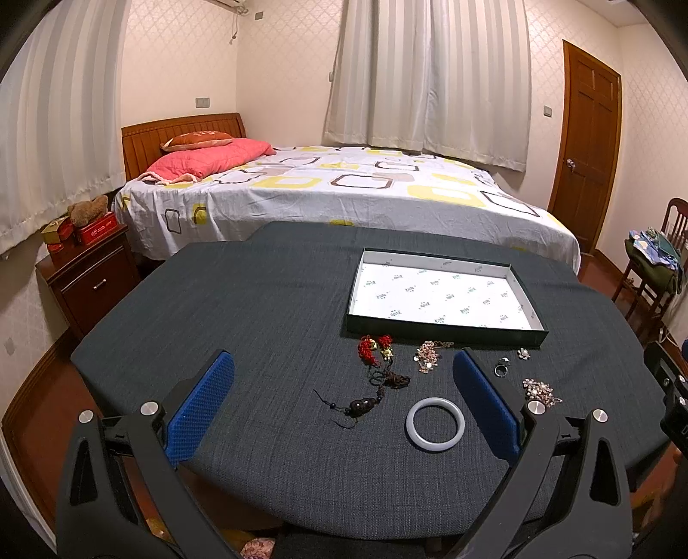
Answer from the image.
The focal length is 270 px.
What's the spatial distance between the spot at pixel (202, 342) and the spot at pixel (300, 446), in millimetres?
roughly 217 millimetres
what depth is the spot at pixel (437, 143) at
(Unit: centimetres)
roughly 178.2 centimetres
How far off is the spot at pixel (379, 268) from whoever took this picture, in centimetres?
roughly 53.3 centimetres
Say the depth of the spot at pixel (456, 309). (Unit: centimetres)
roughly 42.5 centimetres
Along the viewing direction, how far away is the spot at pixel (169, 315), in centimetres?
roughly 39.3 centimetres
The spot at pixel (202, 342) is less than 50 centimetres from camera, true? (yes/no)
yes
